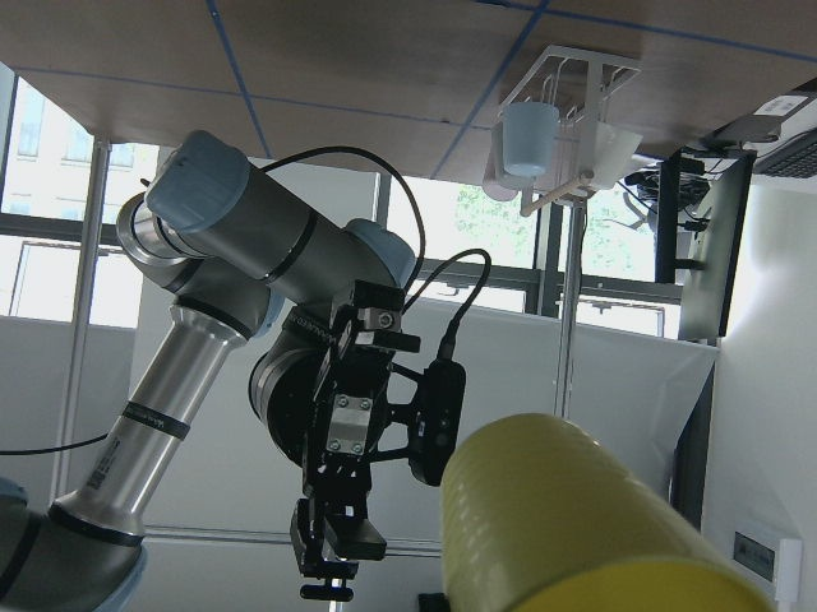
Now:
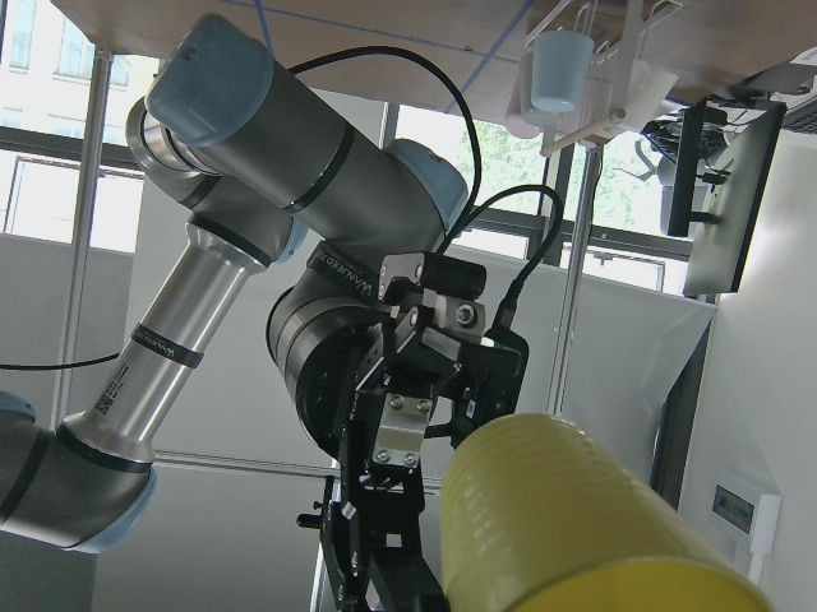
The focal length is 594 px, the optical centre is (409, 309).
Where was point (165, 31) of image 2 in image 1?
[158, 120]
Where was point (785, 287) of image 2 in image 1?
[784, 326]
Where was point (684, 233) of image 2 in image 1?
[672, 281]
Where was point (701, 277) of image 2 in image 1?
[692, 322]
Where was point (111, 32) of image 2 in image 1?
[109, 124]
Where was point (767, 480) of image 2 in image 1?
[786, 523]
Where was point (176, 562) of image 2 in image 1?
out of view
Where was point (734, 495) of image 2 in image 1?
[753, 541]
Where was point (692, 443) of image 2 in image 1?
[708, 489]
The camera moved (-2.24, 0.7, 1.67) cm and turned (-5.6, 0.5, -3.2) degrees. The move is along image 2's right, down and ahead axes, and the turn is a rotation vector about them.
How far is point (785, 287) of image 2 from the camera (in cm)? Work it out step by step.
Same point in image 1: (784, 326)
Lens distortion: small
With the camera's turn undone = (784, 326) rotated by (5.6, -0.5, 3.2) degrees = (777, 289)
Shift in x = 777 - 785 = -8 px, too small to triangulate
Depth ≈ 245.8 cm
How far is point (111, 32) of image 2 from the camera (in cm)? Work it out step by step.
Same point in image 1: (109, 124)
Lens distortion: small
With the camera's turn undone = (109, 124) rotated by (5.6, -0.5, 3.2) degrees = (104, 39)
Shift in x = 104 - 111 = -7 px, too small to triangulate
Depth ≈ 118.7 cm
